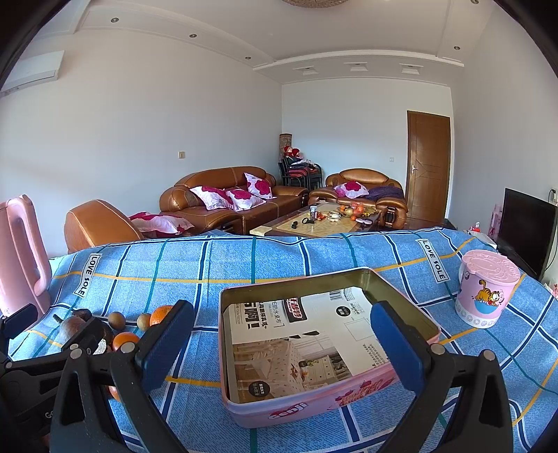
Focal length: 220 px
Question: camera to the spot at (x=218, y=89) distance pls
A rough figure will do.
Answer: 2.5 m

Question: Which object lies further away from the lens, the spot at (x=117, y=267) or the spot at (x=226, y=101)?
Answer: The spot at (x=226, y=101)

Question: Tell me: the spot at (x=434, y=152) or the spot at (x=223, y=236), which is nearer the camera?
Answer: The spot at (x=223, y=236)

